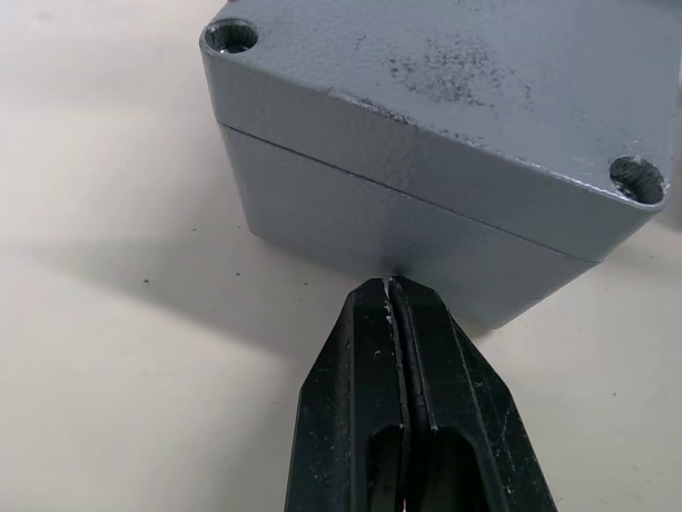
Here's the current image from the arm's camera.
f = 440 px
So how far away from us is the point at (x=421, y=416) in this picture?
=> approximately 59 mm
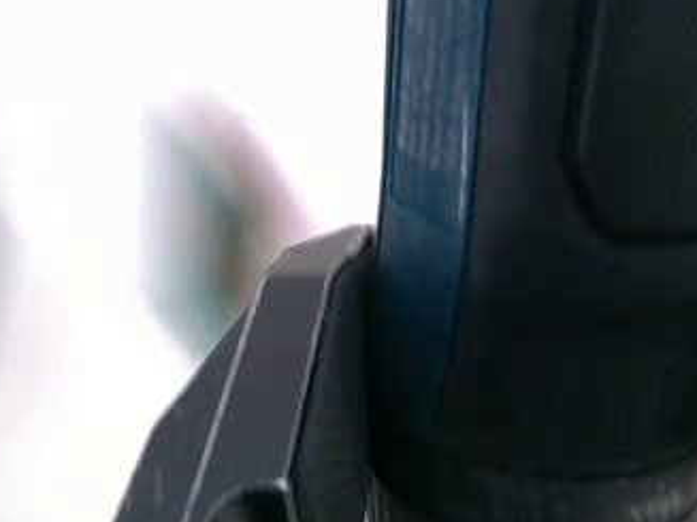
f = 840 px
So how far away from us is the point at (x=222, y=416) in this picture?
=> approximately 67 mm
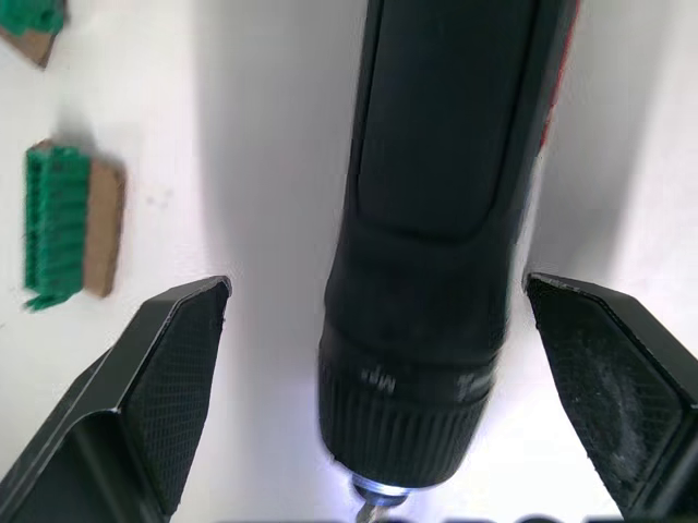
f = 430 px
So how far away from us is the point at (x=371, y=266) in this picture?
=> approximately 87 mm
